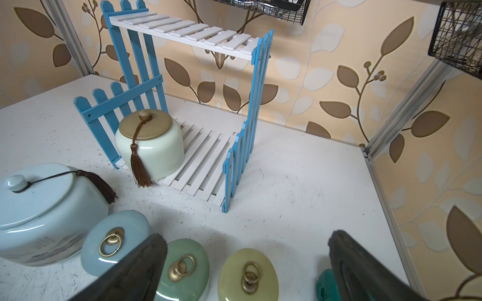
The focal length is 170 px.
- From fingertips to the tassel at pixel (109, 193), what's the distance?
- ~36.1 centimetres.
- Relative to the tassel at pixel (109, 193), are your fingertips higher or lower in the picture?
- Lower.
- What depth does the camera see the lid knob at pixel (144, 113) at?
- ~33.6 centimetres.
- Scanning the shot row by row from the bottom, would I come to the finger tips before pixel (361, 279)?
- No.
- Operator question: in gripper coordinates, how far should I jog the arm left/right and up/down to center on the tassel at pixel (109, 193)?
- 27.0 centimetres left, 13.8 centimetres down.
